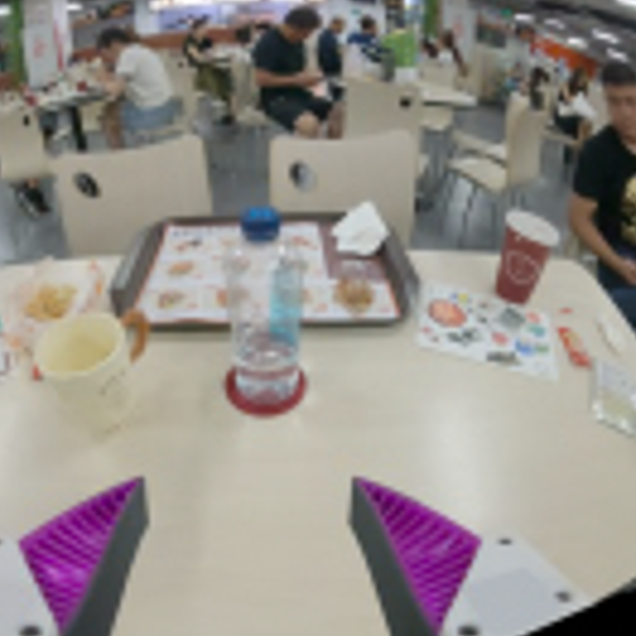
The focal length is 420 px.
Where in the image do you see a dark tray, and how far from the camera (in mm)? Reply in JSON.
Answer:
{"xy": [146, 252], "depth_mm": 634}

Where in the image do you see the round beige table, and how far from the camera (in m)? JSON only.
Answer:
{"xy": [243, 517], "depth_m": 0.338}

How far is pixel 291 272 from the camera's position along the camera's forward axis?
33.3cm

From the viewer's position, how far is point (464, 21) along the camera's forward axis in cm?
530.8

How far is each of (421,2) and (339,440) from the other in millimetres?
7793

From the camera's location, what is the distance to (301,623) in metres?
0.27

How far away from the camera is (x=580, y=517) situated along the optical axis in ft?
1.11

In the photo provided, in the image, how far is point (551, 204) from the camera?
10.042 ft

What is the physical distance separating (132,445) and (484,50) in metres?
6.90

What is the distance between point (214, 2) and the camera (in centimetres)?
548.5

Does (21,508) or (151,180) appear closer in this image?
(21,508)

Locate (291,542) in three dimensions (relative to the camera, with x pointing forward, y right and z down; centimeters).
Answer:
(32.4, -1.7, 19.1)

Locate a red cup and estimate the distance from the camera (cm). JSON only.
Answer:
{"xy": [527, 257], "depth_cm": 54.8}

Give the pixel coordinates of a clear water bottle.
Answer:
(267, 330)

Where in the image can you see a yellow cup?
(89,368)

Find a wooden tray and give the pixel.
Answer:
(146, 305)

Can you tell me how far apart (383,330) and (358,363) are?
0.07 metres

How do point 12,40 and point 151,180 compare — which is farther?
point 12,40

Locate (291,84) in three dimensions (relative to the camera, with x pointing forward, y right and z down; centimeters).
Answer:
(240.2, -12.0, -149.7)

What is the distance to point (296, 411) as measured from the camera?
435mm

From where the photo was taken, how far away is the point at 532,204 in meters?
2.98

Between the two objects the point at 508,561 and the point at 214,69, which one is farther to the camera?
the point at 214,69

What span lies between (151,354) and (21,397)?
6.94 inches
